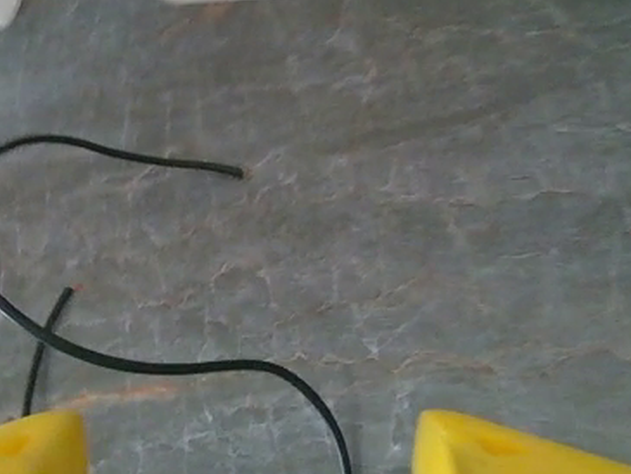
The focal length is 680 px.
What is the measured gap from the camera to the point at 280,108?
270mm

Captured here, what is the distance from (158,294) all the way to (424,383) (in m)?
0.104

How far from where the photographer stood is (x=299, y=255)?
24.8 cm

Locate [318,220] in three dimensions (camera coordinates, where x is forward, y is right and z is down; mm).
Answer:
(250, 1, -6)

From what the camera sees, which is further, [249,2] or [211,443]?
[249,2]

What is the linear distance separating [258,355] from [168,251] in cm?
5.7

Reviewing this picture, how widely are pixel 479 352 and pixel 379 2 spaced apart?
5.65 inches

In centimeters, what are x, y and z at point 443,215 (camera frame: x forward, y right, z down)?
(23.8, 4.3, -0.8)

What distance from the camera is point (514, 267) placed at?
0.226 metres

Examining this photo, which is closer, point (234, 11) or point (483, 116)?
point (483, 116)

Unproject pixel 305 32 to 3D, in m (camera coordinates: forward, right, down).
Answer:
(0.279, -0.004, -0.086)

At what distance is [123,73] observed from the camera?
0.300 m

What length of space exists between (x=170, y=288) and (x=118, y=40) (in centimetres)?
12.8

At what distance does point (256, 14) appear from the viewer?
289mm

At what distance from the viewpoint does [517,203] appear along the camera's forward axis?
232mm

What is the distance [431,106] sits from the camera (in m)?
0.252

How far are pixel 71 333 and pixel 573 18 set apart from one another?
0.224 metres

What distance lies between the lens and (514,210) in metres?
0.232

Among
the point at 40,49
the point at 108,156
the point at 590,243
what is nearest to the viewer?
the point at 590,243

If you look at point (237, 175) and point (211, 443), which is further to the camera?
point (237, 175)

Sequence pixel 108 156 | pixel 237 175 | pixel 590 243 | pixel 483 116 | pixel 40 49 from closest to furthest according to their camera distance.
pixel 590 243 → pixel 483 116 → pixel 237 175 → pixel 108 156 → pixel 40 49

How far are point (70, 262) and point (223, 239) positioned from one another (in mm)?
70

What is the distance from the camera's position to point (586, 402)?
20.9 cm
